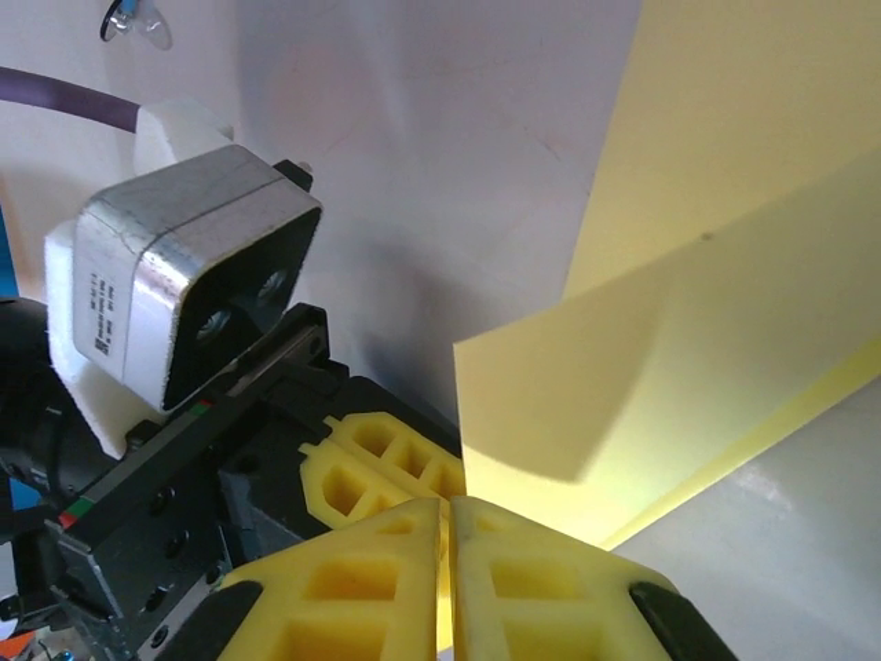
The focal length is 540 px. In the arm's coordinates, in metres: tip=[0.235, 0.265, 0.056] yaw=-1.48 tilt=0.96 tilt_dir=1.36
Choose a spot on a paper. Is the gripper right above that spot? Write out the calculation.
Paper: at (607, 405)
Going straight down, the gripper lands at: (607, 456)
Error right in the picture ≈ -0.001 m
Error up in the picture ≈ 0.011 m
Picture right, in the arm's axes = (cos(yaw), sin(yaw)) = (cos(-1.48), sin(-1.48)) = (0.091, -0.996)
Picture up, in the arm's axes = (-sin(yaw), cos(yaw)) = (0.996, 0.091)
Move = error right × picture right + error up × picture up = -0.001 × (0.091, -0.996) + 0.011 × (0.996, 0.091) = (0.011, 0.002) m
Target = tip + move = (0.235, 0.265) + (0.011, 0.002) = (0.246, 0.267) m
Length of the move = √(0.011² + 0.002²) = 0.011 m
Lined up (within 0.02 m)? 0.011 < 0.02, so yes
